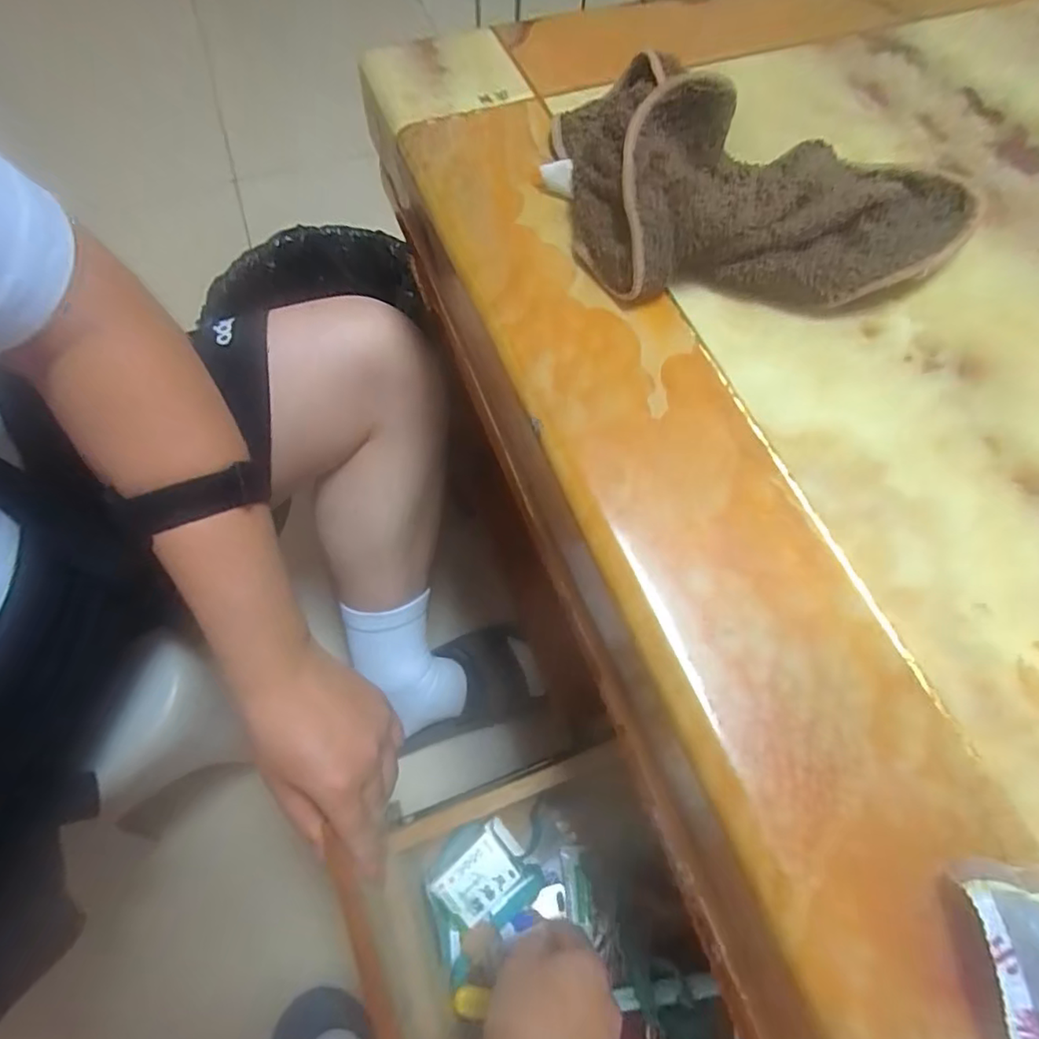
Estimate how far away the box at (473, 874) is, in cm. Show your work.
Edges: (508, 831), (445, 909)
Actual size ≈ 7.8 cm
Size in pixels = sqrt((508 - 445)^2 + (909 - 831)^2) = 100 px
Focal length ≈ 560 px
Distance = focal length * actual size / size in pixels = 560 * 7.8 / 100 = 43.7 cm
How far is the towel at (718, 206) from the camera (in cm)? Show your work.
Edges: (555, 117), (917, 279)
Actual size ≈ 21.5 cm
Size in pixels = sqrt((917 - 555)^2 + (279 - 117)^2) = 397 px
Distance = focal length * actual size / size in pixels = 560 * 21.5 / 397 = 30.3 cm
